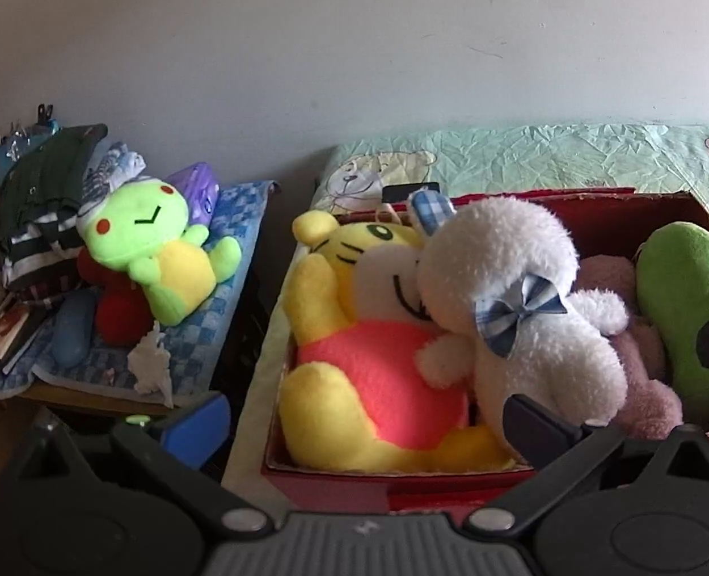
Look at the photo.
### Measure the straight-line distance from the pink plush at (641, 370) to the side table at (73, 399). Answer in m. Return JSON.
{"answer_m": 0.572}

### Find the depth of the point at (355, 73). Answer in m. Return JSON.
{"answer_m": 0.600}

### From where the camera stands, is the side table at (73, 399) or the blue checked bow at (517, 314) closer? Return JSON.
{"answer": "blue checked bow"}

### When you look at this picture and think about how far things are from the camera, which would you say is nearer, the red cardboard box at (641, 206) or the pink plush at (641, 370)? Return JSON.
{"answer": "pink plush"}

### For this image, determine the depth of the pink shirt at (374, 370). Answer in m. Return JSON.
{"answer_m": 0.196}

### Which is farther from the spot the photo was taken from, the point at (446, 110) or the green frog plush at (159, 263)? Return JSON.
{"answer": "point at (446, 110)"}

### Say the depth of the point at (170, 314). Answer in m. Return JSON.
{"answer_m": 0.416}

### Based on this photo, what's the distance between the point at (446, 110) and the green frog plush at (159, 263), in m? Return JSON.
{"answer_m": 0.483}

